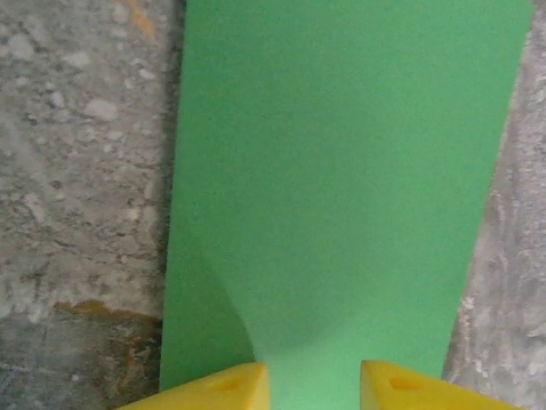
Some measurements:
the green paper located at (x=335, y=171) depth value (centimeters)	9
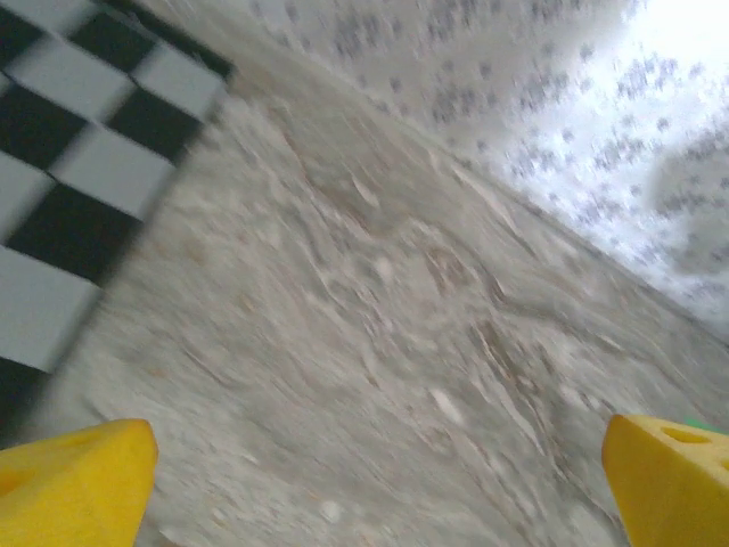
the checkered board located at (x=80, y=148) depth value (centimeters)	21
